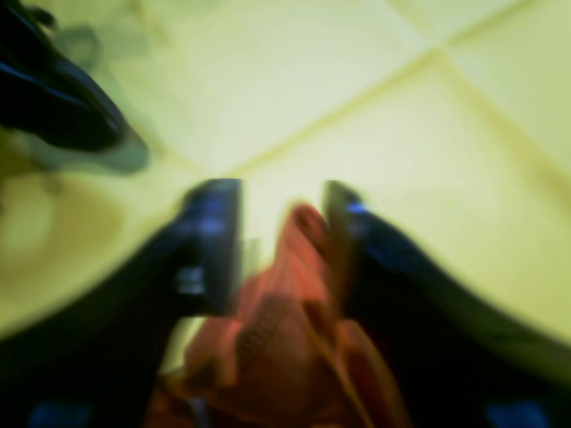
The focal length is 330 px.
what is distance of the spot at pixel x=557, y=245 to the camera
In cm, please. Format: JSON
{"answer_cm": 18.6}

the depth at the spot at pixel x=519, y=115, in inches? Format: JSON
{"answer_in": 8.1}

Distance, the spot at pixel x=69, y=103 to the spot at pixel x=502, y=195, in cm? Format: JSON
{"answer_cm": 24.0}

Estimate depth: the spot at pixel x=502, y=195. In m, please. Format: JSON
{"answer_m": 0.194}

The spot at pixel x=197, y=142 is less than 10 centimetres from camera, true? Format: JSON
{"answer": false}

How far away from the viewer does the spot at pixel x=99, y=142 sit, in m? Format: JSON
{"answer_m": 0.173}

